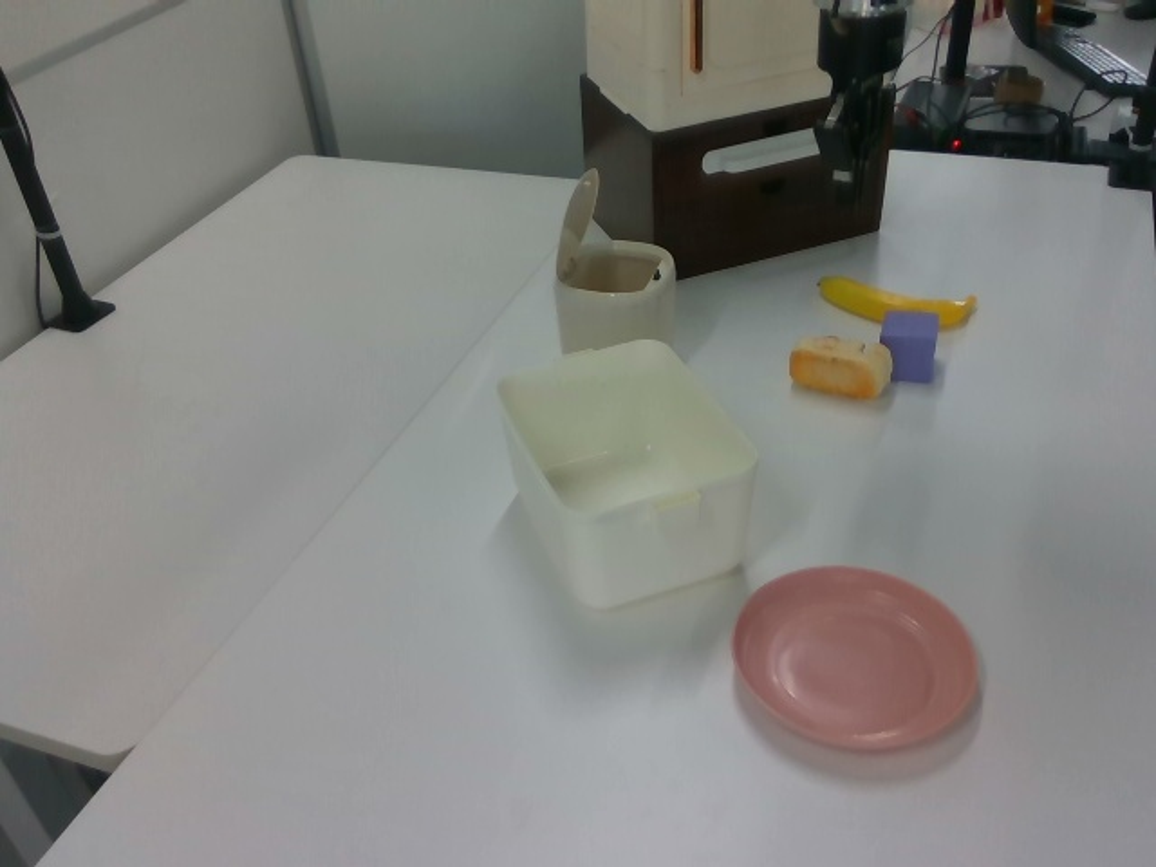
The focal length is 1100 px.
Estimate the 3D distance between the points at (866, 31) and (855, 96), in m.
0.058
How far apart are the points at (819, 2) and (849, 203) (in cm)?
19.0
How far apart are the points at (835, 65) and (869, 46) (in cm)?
3.4
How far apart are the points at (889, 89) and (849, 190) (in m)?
0.104
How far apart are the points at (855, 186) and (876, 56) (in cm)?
12.8
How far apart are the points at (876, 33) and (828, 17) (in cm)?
5.4
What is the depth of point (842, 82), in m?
0.974
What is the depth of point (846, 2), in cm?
93.2
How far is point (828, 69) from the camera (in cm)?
98.0
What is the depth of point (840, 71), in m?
0.970
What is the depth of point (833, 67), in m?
0.974
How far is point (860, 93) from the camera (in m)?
0.989
